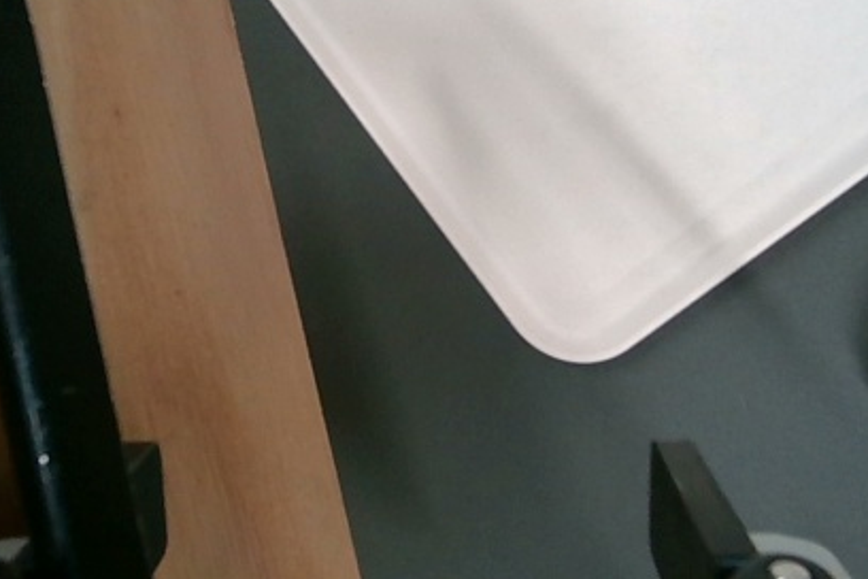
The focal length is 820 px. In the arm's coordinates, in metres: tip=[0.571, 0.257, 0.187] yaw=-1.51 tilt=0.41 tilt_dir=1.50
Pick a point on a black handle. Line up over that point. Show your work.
Black handle: at (90, 577)
Where the gripper would land: (628, 263)
Gap right in the image ~ -0.017 m
Gap up in the image ~ 0.002 m
Image right, in the arm's axes = (cos(yaw), sin(yaw)) = (cos(-1.51), sin(-1.51)) = (0.061, -0.998)
Image up, in the arm's axes = (-sin(yaw), cos(yaw)) = (0.998, 0.061)
Move = gap right * image right + gap up * image up = -0.017 * (0.061, -0.998) + 0.002 * (0.998, 0.061) = (0.001, 0.017) m
Target = tip + move = (0.571, 0.257) + (0.001, 0.017) = (0.572, 0.274) m
Distance to move = sqrt(0.001**2 + 0.017**2) = 0.017 m
Lined up already (within 0.02 m)? 0.017 < 0.02, so yes
